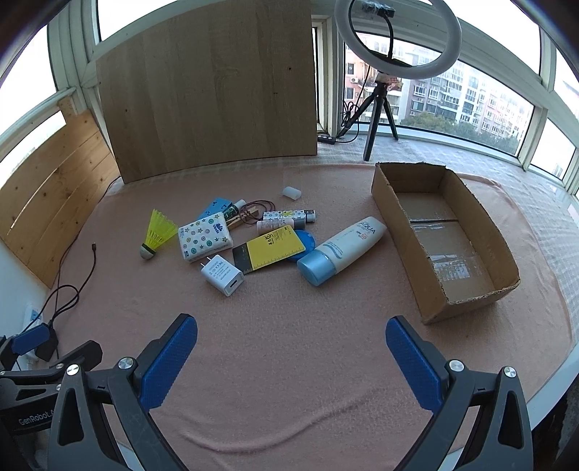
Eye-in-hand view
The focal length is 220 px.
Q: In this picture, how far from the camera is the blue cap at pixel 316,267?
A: Maybe 10.4 inches.
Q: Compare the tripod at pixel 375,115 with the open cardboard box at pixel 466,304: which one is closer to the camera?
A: I'd say the open cardboard box.
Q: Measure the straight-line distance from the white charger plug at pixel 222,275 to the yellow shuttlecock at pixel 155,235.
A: Approximately 6.0 inches.
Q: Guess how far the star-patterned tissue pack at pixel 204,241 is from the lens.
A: Around 11.9 inches.
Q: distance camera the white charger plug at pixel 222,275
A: Depth: 10.7 inches.
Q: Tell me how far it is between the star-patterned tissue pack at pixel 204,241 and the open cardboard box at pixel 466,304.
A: roughly 13.7 inches
